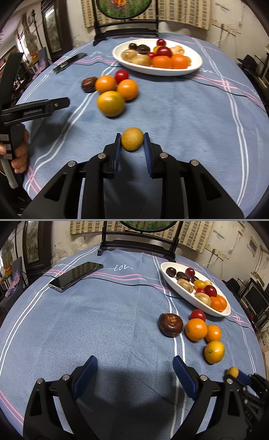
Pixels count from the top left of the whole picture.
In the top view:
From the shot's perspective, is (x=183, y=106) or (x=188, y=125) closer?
(x=188, y=125)

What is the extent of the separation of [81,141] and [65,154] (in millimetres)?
35

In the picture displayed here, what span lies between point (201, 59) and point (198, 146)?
0.761 feet

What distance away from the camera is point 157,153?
0.080 meters

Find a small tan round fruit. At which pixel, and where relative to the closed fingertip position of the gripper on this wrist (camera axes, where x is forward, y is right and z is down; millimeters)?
(132, 138), offset (-24, -2, -6)

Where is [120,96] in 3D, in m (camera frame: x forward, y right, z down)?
(0.147, -0.019, -0.020)

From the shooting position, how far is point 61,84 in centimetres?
24.0

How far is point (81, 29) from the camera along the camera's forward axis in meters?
1.017

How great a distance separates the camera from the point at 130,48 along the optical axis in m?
0.297

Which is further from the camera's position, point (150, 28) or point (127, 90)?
point (150, 28)

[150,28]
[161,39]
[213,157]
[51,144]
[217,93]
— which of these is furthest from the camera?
[150,28]

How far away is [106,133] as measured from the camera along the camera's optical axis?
141 millimetres

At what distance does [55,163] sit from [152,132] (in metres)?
0.156

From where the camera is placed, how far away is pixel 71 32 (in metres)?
1.049

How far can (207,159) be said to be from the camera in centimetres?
10.0

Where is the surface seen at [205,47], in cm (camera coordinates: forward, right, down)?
(34.1, 34.8, -30.1)

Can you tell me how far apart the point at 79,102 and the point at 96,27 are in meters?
0.527

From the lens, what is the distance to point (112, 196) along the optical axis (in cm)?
8.5
